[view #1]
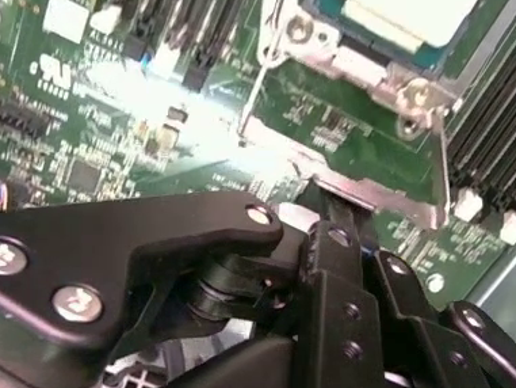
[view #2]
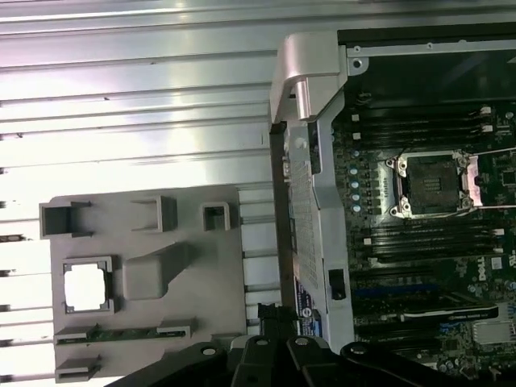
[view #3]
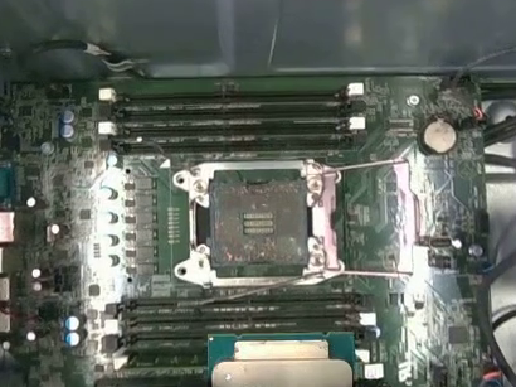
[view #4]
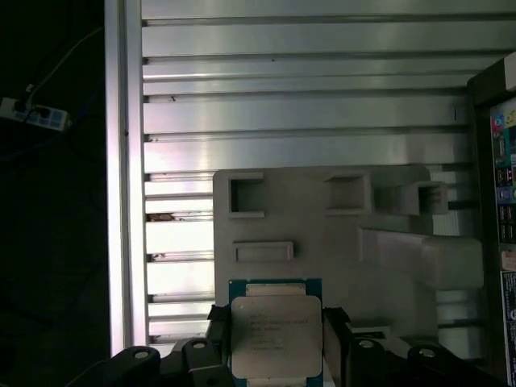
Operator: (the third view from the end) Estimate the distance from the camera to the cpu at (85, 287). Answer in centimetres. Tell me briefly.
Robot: The cpu at (85, 287) sits about 34.7cm away.
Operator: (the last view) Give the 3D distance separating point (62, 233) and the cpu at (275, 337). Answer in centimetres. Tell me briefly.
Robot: approx 119.7cm
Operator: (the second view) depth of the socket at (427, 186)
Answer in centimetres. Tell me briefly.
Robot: It's roughly 36.1cm from the lens.
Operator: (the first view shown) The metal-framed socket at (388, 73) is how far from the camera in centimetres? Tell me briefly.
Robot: The metal-framed socket at (388, 73) sits about 18.3cm away.
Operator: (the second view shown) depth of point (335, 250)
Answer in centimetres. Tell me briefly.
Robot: 20.7cm or so.
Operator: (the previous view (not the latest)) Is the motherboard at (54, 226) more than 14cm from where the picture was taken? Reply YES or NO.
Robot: YES.
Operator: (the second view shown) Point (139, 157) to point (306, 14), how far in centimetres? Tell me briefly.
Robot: Somewhere around 26.7cm.
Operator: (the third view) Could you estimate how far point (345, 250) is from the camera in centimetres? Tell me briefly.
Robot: Somewhere near 30.8cm.
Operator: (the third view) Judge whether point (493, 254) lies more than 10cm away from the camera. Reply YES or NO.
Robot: YES.
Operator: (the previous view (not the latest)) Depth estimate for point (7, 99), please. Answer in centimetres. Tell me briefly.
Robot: It's about 30.9cm away.
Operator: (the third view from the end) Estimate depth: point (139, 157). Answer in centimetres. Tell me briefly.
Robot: 37.5cm.
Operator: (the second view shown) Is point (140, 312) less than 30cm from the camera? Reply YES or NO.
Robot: NO.
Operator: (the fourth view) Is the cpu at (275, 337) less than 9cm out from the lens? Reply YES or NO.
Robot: NO.
